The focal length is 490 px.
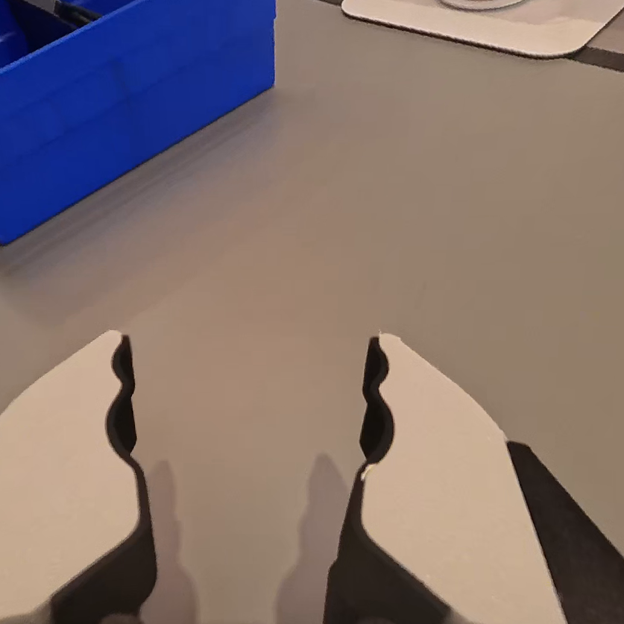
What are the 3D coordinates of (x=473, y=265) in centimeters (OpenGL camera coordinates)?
(8.9, 2.4, -30.0)

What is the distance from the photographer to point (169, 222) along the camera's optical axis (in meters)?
0.343

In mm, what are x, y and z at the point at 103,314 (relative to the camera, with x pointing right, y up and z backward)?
(-133, -2, -291)

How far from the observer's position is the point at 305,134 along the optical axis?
396 mm

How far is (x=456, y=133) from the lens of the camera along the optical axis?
0.382m

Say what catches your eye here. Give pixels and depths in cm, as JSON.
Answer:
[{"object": "grey table", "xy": [488, 231], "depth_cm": 31.6}]

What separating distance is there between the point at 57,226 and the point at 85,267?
0.185 feet

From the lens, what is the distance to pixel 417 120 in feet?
1.300

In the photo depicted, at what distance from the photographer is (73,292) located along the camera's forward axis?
12.00 inches

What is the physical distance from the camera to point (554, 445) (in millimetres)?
227

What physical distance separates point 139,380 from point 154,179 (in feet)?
0.602

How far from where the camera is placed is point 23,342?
0.919ft

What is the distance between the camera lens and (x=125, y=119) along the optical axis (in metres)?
0.353
